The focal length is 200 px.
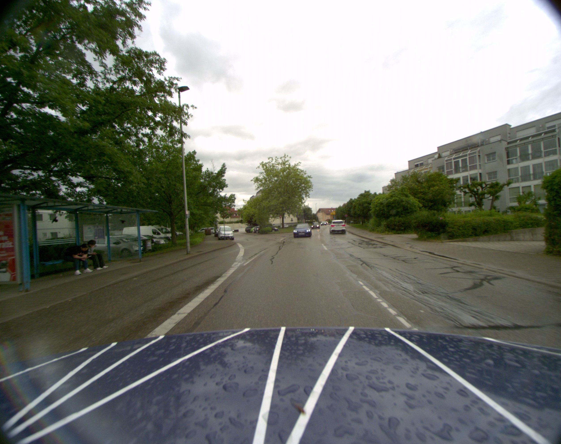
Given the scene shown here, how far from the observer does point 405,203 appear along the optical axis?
18.4 meters

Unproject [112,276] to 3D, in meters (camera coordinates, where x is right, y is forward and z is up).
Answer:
(-5.78, 7.00, -1.87)

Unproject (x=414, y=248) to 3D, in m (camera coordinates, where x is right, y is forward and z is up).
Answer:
(7.27, 10.81, -1.41)

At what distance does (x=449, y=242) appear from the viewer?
11337 millimetres

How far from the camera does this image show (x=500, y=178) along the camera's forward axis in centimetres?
2845

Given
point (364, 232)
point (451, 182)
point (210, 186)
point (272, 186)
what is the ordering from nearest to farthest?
point (210, 186), point (364, 232), point (451, 182), point (272, 186)

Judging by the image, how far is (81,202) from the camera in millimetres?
12817

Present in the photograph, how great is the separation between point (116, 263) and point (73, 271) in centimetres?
322

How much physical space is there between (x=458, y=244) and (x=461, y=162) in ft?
99.4

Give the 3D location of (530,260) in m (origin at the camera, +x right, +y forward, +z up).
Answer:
(8.05, 6.37, -1.22)

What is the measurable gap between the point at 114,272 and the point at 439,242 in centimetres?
1583

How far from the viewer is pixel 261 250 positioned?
13.2m

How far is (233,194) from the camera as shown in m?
19.4

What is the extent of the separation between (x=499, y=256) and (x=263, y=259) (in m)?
9.05

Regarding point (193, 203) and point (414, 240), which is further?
point (193, 203)

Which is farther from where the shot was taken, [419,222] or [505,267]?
[419,222]

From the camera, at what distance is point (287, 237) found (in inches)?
899

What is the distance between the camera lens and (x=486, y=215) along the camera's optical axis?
13.0 meters

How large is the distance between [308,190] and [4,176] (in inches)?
1506

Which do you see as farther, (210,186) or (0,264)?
(210,186)

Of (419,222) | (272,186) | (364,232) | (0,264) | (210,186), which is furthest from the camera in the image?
(272,186)

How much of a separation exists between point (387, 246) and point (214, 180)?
531 inches

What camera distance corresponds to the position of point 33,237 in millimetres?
6525
